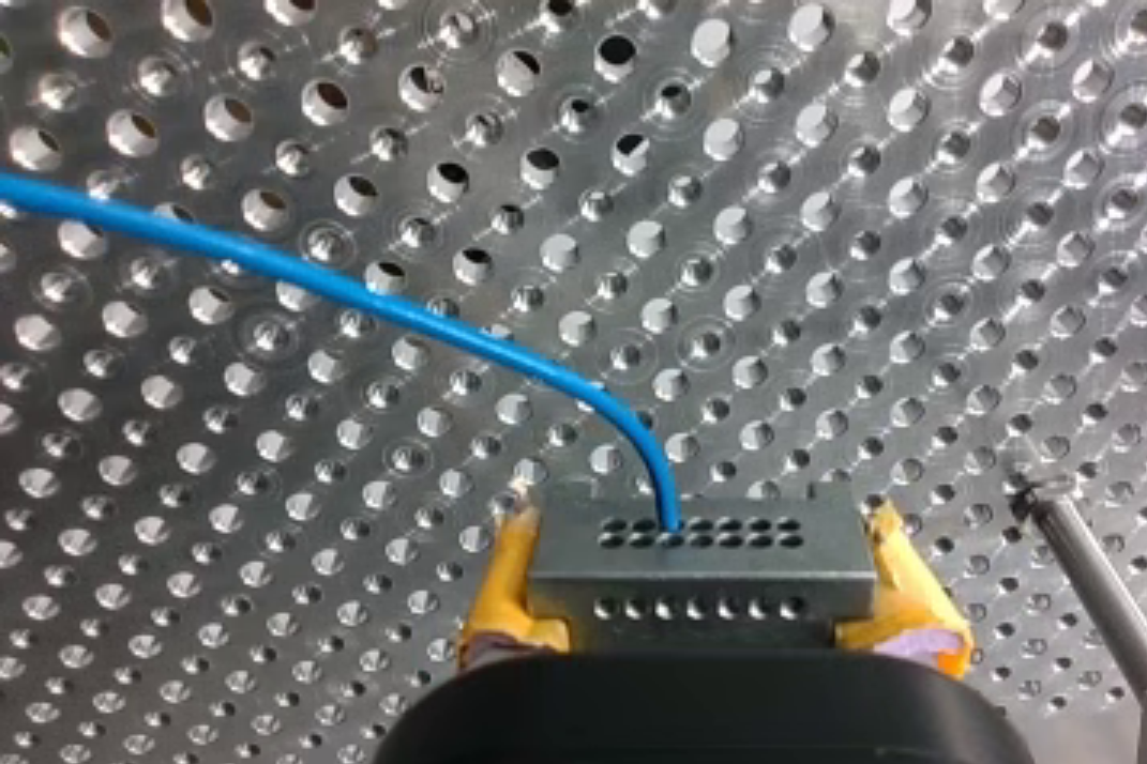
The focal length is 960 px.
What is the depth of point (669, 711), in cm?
8.0
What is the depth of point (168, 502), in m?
0.25
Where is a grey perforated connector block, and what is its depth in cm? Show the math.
Location: (743, 582)
Edge pixels: (531, 570), (871, 566)
Span in pixels = √((871 − 531)² + (570 − 566)²) = 340 px
Physical span ≈ 4.0 cm
Distance = focal length × physical span / span in pixels = 960 × 4.0 / 340 = 11.3 cm
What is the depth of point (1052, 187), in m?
0.22
